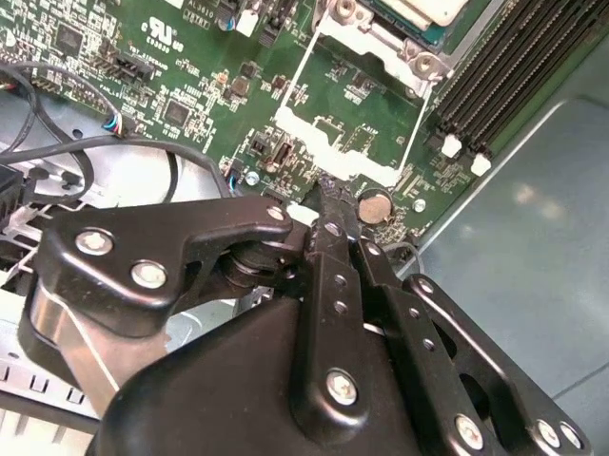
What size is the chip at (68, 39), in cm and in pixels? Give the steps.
Physical size: about 1.2 cm
Endpoints: (62, 51), (74, 29)
Size in pixels = sqrt((74 - 62)^2 + (51 - 29)^2) = 25 px
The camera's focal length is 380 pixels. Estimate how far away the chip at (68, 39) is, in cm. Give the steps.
Depth = focal length * physical size / size in pixels = 380 * 1.2 / 25 = 18.2 cm
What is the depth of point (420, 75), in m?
0.18
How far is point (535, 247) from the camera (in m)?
0.16
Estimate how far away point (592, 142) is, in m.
0.16
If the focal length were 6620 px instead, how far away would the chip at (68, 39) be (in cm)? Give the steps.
Depth = focal length * physical size / size in pixels = 6620 * 1.2 / 25 = 317.8 cm
